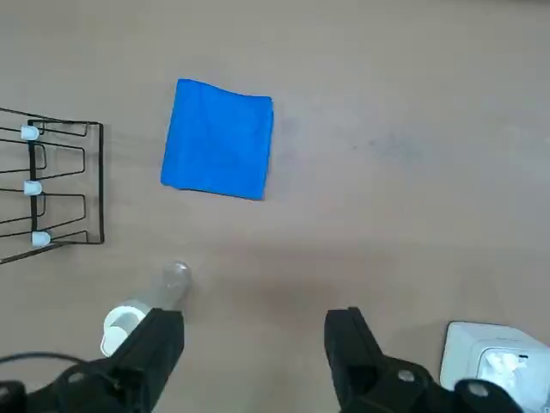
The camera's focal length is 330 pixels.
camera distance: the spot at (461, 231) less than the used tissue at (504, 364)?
No

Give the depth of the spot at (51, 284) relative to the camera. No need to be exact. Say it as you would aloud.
Twenty-six inches

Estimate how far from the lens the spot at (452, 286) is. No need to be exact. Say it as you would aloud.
Twenty-six inches

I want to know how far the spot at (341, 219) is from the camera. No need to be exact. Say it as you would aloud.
Twenty-five inches

